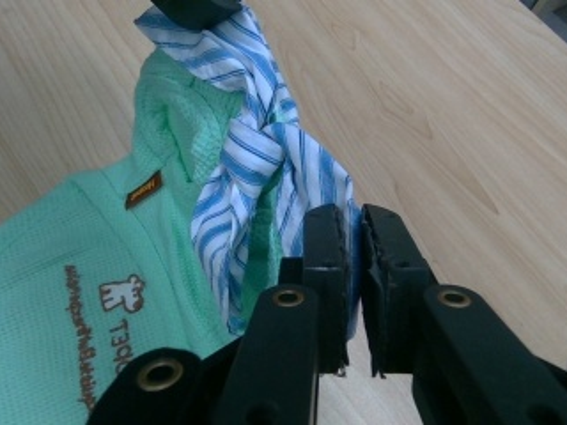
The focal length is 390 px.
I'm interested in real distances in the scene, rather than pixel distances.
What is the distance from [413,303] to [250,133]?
0.187ft

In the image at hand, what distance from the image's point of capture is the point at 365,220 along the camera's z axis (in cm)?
9.5

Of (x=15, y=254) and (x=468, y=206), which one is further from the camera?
(x=468, y=206)

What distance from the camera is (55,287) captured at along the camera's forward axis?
22.2 cm

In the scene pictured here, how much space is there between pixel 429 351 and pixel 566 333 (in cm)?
22.1

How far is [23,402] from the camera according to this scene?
7.84 inches

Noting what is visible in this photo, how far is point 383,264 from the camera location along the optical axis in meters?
0.076

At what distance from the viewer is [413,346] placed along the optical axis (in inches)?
2.92

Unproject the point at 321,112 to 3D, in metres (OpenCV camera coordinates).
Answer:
(0.028, -0.073, 0.280)

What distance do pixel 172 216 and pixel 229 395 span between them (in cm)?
19.0

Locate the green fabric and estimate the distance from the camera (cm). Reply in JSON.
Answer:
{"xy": [29, 293], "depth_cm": 22.1}

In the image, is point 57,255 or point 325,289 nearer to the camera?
point 325,289

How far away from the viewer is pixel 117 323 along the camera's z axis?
21.5cm

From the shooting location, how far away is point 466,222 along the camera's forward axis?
0.821 feet

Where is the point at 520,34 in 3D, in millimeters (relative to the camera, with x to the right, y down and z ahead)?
(213, -161, 327)

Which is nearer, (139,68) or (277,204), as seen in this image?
(277,204)

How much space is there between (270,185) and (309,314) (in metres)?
0.051

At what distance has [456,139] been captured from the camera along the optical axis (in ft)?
0.911
